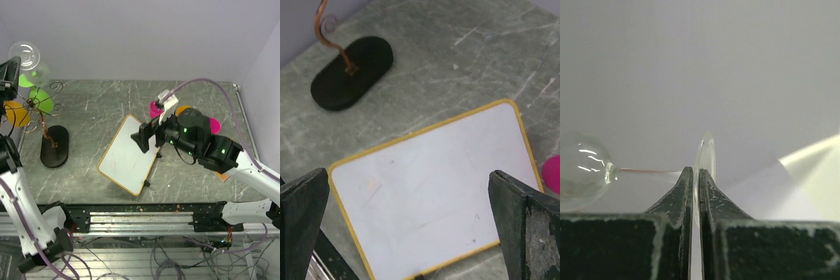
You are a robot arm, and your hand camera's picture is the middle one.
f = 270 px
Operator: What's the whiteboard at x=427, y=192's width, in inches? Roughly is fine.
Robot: I'd say 8 in.
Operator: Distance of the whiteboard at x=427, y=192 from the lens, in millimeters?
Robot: Roughly 404 mm from the viewpoint.
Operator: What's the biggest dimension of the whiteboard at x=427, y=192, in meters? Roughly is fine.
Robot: close to 0.30 m
